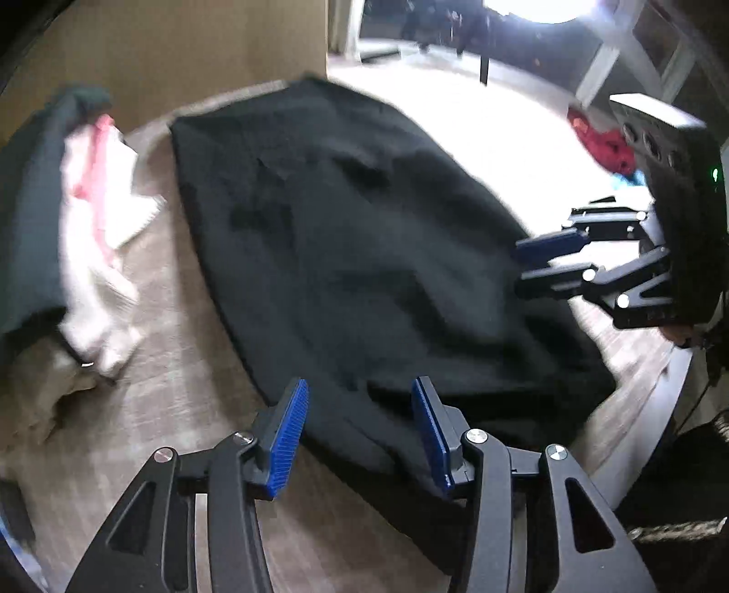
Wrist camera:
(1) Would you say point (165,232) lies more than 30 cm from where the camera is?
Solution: No.
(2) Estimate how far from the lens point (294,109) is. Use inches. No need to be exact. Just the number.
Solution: 10
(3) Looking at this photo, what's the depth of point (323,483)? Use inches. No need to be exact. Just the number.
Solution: 5
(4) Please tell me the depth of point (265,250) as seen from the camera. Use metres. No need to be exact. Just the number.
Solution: 0.18
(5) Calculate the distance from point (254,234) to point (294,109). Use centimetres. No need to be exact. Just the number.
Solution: 18
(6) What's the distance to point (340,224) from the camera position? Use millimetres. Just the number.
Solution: 186
